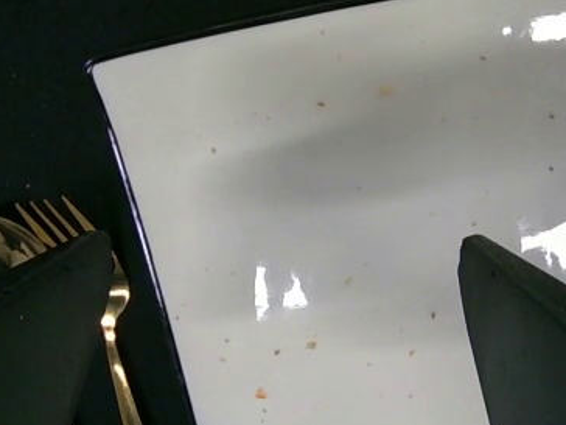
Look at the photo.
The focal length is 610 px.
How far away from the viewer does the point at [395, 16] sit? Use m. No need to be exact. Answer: 0.17m
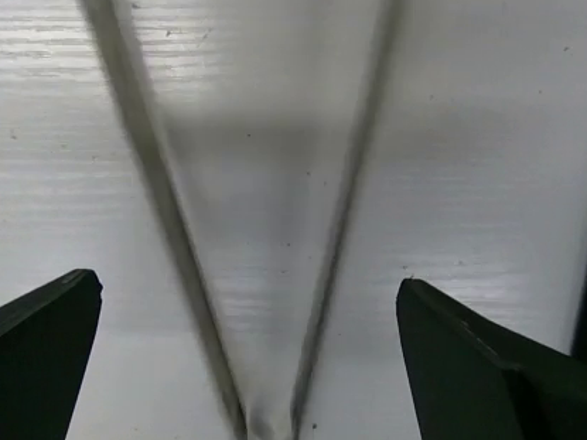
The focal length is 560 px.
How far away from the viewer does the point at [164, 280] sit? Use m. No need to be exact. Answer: 0.22m
